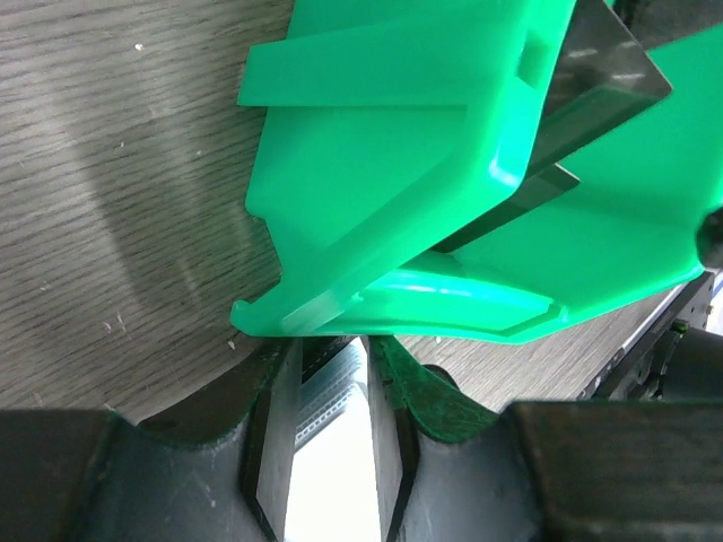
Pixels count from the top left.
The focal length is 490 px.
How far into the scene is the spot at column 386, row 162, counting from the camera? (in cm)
Along the camera's viewing axis, the spot at column 386, row 162 is 8.5 cm out.
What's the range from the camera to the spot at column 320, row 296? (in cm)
From the viewpoint of this photo, the spot at column 320, row 296 is 9.6 cm away.
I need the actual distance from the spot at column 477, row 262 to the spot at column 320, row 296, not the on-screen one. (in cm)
From the spot at column 477, row 262 to the spot at column 320, row 296 it is 9.1 cm.
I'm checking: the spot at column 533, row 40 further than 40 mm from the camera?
Yes.
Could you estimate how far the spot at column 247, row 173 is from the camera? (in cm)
In this image, the depth of the spot at column 247, row 173 is roughly 12.8 cm.
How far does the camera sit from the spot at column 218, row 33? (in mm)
Looking through the camera, the spot at column 218, row 33 is about 114 mm away.
